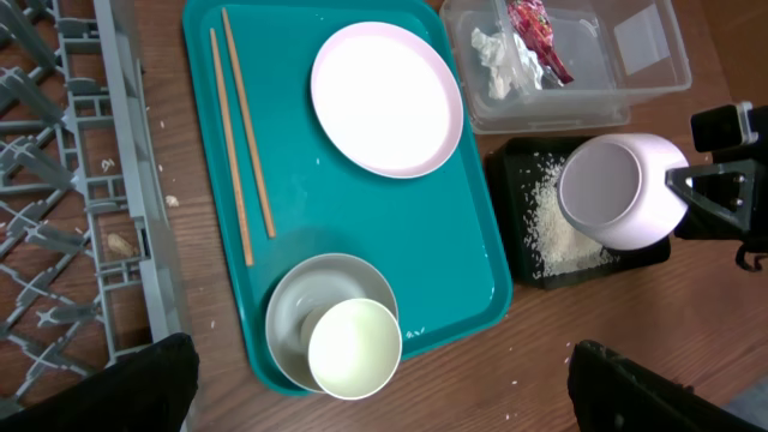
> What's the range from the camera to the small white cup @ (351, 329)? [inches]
12.1 in
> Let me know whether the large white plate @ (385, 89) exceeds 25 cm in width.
No
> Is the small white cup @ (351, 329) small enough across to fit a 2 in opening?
No
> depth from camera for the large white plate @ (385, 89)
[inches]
17.9 in
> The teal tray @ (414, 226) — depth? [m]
0.443 m
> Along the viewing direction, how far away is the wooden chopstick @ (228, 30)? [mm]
392 mm
